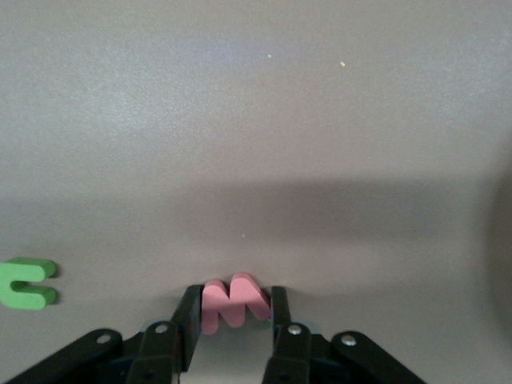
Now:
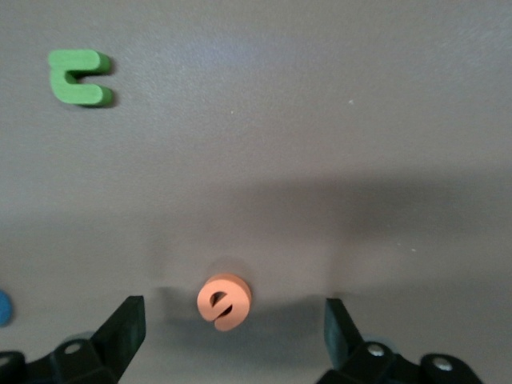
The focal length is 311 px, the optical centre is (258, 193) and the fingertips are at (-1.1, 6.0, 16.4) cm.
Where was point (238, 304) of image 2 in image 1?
out of view
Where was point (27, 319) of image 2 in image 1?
out of view
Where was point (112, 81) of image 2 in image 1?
[57, 282]
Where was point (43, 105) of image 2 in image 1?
out of view
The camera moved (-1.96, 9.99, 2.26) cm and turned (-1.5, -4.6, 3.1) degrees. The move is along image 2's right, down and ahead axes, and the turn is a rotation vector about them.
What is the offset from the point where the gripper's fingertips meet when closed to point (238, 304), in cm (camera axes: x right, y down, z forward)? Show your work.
In image 1: out of view, so can't triangulate
Depth by eye ~ 15.0 cm
Right of the camera = (x - centre x) * depth / focal length = (238 - 258) * 15.0 / 311 = -1.0 cm
Down from the camera = (y - centre y) * depth / focal length = (304 - 193) * 15.0 / 311 = 5.4 cm
Offset = (right, down, depth) - fingertips = (-1.0, 5.4, 15.0) - (-1.1, 6.0, 16.4) = (0.1, -0.6, -1.4) cm
Would closing now pinch that exact spot? yes
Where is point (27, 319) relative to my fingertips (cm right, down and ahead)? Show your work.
In image 1: out of view, so can't triangulate
Depth by eye ~ 17.0 cm
Right of the camera ~ -12.8 cm
Down from the camera ~ 7.0 cm
Offset = (right, down, depth) - fingertips = (-12.8, 7.0, 17.0) - (-1.1, 6.0, 16.4) = (-11.7, 1.0, 0.6) cm
Would closing now pinch that exact spot? no
